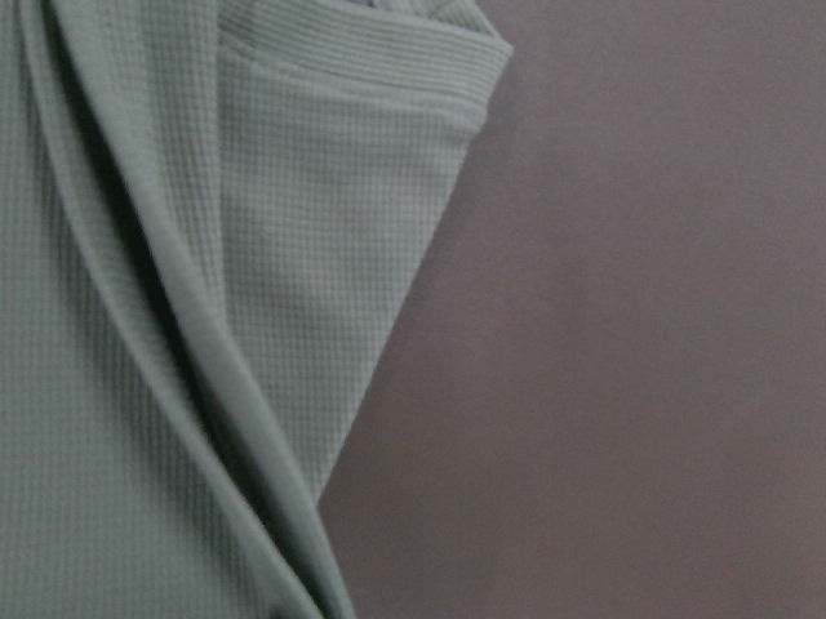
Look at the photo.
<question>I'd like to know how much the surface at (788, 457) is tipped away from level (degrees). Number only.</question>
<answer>0</answer>
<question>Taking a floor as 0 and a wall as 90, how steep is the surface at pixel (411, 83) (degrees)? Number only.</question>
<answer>13</answer>
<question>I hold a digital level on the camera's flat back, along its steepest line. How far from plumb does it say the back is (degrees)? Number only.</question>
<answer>76</answer>
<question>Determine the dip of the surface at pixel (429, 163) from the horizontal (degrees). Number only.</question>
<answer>10</answer>
